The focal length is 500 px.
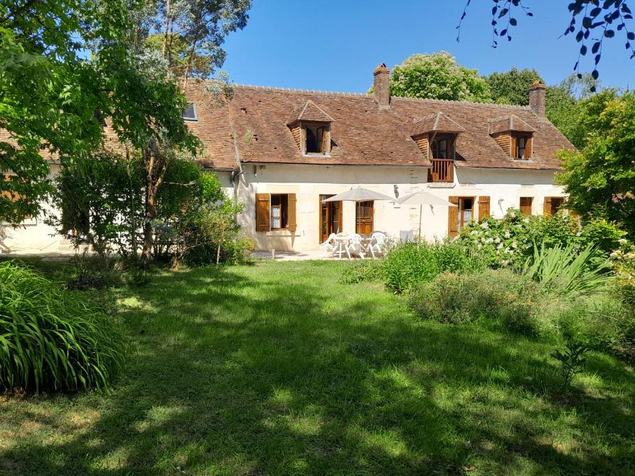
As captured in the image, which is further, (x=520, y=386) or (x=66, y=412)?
(x=520, y=386)

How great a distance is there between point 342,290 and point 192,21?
822 centimetres

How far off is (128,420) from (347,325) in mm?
3556

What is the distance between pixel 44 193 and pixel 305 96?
15.5m

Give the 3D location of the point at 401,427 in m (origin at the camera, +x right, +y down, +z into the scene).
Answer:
(0.64, 1.46, 3.88)

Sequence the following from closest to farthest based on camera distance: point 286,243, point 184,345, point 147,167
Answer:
1. point 184,345
2. point 147,167
3. point 286,243

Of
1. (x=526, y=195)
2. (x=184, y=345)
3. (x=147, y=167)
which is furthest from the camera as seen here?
(x=526, y=195)

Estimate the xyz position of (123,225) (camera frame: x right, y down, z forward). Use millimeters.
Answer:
(-4311, -272, 11067)

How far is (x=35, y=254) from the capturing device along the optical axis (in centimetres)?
1426

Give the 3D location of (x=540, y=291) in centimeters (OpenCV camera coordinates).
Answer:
(319, 76, 728)

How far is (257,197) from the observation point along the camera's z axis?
17445mm

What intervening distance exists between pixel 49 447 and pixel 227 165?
46.0ft

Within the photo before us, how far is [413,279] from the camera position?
868 cm

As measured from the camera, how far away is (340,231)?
18820mm

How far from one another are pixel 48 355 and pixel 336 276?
7.63 metres

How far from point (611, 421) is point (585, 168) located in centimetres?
842

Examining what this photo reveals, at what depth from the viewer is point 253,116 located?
62.3 ft

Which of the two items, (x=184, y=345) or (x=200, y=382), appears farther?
(x=184, y=345)

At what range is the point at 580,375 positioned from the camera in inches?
201

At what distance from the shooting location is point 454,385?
4766mm

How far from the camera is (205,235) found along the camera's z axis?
490 inches

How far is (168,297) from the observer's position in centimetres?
839
